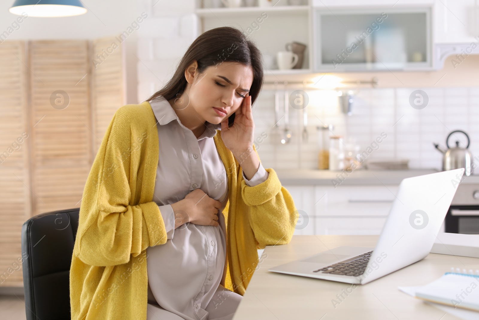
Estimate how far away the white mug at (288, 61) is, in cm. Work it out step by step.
Edges: (276, 59), (298, 59)
Real span: about 14.3 cm
Apparent span = 298 - 276 = 22 px
Focal length: about 410 px
Distance = focal length * real span / apparent span = 410 * 14.3 / 22 = 266.5 cm
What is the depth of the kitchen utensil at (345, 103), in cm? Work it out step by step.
Edges: (345, 93), (347, 114)
Real span: about 14.8 cm
Apparent span = sqrt((347 - 345)^2 + (114 - 93)^2) = 21 px
Distance = focal length * real span / apparent span = 410 * 14.8 / 21 = 289.0 cm
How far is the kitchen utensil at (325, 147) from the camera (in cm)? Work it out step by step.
Edges: (324, 126), (324, 169)
Real span: about 31.3 cm
Apparent span = 169 - 126 = 43 px
Distance = focal length * real span / apparent span = 410 * 31.3 / 43 = 298.4 cm
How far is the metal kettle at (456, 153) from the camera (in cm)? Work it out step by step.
Edges: (464, 131), (464, 174)
Real span: about 26.3 cm
Apparent span = 174 - 131 = 43 px
Distance = focal length * real span / apparent span = 410 * 26.3 / 43 = 250.8 cm
